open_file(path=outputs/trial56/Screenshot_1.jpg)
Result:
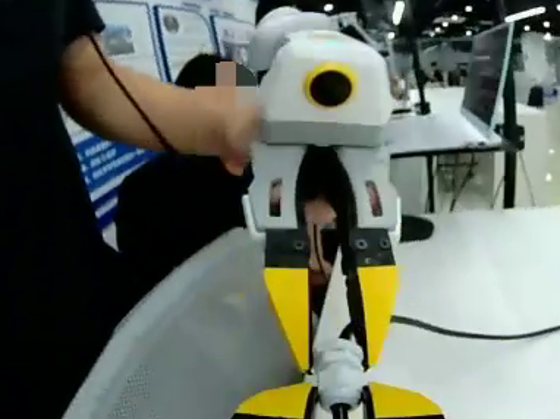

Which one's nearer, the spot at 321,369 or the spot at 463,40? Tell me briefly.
The closer one is the spot at 321,369.
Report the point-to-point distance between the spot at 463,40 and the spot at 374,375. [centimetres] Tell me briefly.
It's about 576.0 centimeters.
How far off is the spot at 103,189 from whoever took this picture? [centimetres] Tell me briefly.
I'd say 135.9 centimeters.
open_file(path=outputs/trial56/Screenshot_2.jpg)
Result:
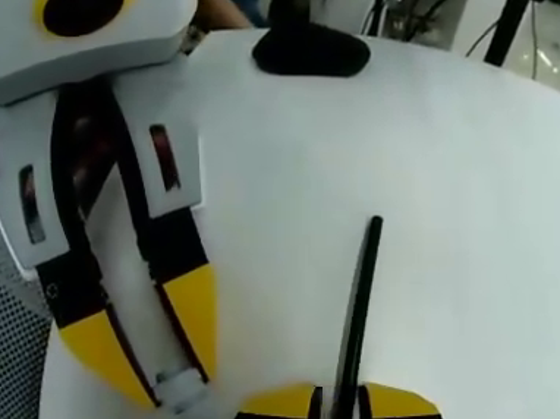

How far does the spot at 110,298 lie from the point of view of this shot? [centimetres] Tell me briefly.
It's 14.4 centimeters away.
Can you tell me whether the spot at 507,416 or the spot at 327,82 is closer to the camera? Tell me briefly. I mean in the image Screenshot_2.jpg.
The spot at 507,416 is the nearer one.
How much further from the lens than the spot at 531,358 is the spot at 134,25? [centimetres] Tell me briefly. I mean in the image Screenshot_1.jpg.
It's 114.4 centimeters farther away.
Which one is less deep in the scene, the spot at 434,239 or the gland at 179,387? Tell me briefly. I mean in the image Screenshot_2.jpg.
The gland at 179,387 sits closer.
